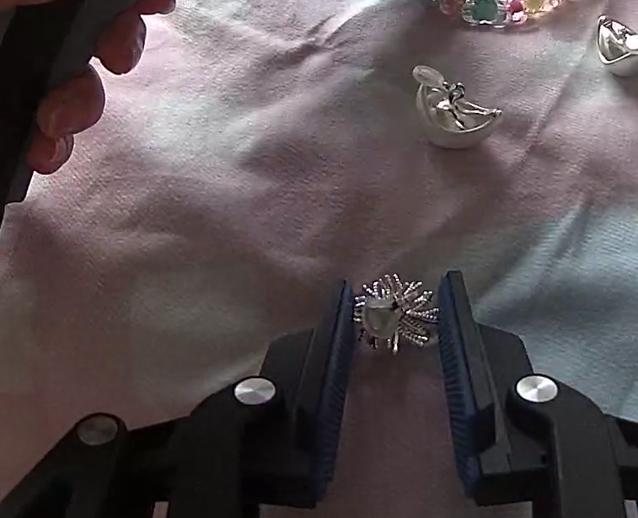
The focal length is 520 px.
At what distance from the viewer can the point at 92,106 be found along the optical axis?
126 mm

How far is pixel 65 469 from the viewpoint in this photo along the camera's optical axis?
0.065 meters

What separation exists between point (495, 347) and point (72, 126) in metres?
0.115

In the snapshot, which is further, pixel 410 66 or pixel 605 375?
pixel 410 66

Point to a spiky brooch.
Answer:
(394,317)

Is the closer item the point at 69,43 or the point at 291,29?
the point at 69,43

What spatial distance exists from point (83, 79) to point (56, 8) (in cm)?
2.6

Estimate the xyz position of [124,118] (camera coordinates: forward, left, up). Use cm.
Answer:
(16.7, 6.9, 4.6)

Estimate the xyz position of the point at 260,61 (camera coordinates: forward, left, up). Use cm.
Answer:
(17.4, 2.2, 6.9)

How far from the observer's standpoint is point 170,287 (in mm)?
135

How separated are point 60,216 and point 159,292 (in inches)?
1.84

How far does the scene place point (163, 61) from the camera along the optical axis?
0.180 metres

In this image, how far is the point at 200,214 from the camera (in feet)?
0.473

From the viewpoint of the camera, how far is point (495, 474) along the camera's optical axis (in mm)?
67

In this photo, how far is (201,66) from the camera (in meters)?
0.177

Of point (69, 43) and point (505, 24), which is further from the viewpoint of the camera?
point (505, 24)

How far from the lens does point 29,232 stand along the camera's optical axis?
0.148 meters

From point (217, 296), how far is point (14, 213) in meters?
0.082
